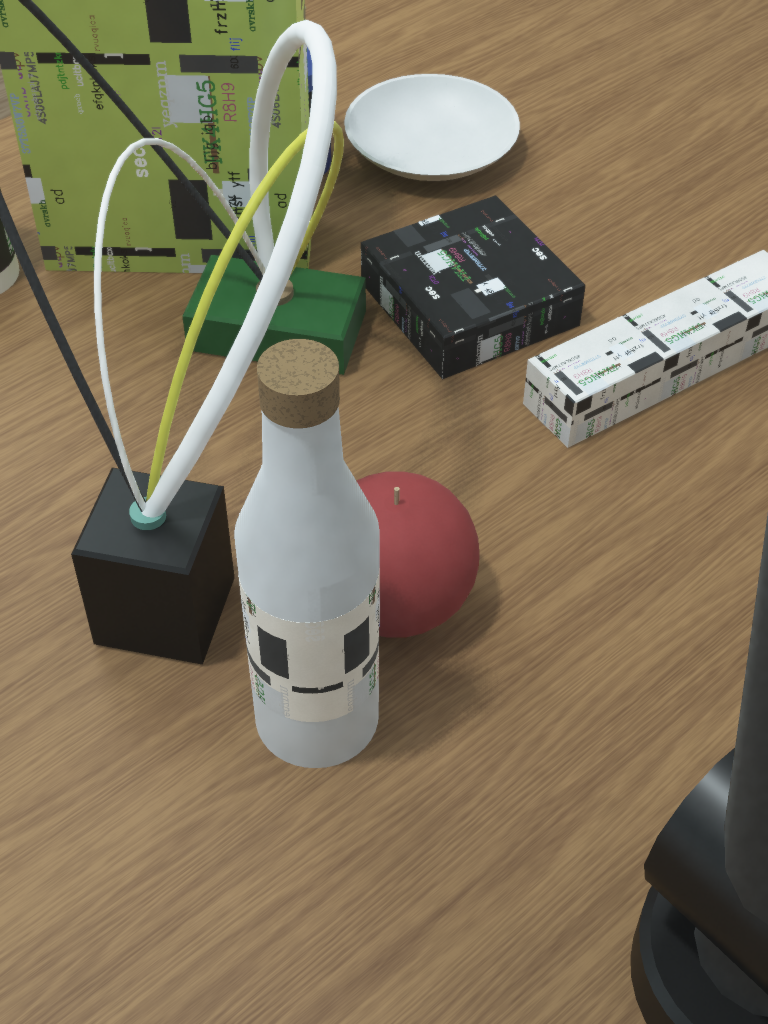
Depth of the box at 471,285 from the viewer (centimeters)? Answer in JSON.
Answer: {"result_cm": 85.7}
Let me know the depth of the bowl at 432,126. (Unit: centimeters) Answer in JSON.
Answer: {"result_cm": 101.7}
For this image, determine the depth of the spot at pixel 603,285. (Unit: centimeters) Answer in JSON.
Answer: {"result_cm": 91.0}
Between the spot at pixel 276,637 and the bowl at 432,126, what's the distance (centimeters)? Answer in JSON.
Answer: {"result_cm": 53.2}
